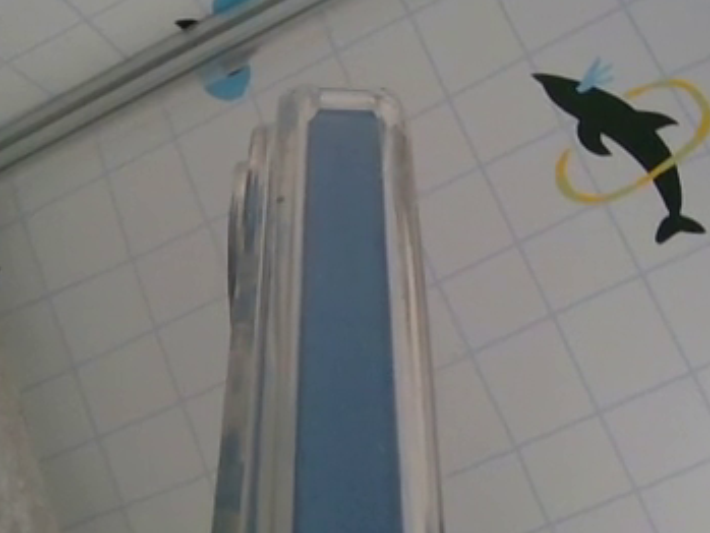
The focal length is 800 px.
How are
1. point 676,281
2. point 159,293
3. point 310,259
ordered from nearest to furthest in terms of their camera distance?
point 310,259, point 676,281, point 159,293

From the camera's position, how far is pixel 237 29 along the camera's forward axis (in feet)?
2.420

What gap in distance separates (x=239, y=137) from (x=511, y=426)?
1.167 feet

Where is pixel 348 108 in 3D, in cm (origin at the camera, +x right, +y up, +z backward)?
(-0.1, 1.6, -8.0)

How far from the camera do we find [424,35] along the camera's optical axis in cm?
73.5

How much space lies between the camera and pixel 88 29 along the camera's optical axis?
68.6cm

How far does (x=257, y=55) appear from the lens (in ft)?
2.487

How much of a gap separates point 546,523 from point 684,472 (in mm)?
113

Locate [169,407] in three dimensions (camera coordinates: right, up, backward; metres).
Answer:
(-0.168, -0.128, -0.710)

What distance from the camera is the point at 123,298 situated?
0.736m

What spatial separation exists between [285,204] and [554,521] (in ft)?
2.064

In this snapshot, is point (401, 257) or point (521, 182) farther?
point (521, 182)

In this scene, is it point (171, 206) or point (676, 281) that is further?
point (171, 206)

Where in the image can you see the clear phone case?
(336, 411)

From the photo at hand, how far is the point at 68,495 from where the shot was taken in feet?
2.326

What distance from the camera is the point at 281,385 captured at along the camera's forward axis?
0.062 m

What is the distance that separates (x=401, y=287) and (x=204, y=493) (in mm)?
667

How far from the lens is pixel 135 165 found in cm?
75.8
